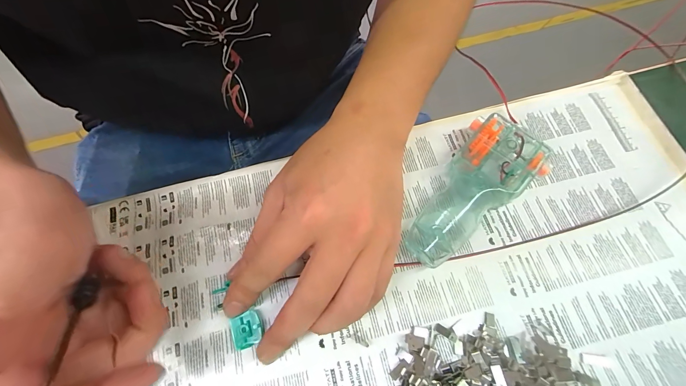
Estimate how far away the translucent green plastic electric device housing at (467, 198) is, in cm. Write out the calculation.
Edges: (404, 244), (531, 134)
True size ~ 11.8 cm
Size in pixels = sqrt((531 - 404)**2 + (244 - 134)**2) = 168 px
Focal length ~ 310 px
Distance from the camera = focal length * true size / size in pixels = 310 * 11.8 / 168 = 21.8 cm
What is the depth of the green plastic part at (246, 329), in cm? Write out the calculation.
Edges: (241, 313), (252, 346)
True size ~ 2.2 cm
Size in pixels = sqrt((252 - 241)**2 + (346 - 313)**2) = 35 px
Distance from the camera = focal length * true size / size in pixels = 310 * 2.2 / 35 = 19.5 cm
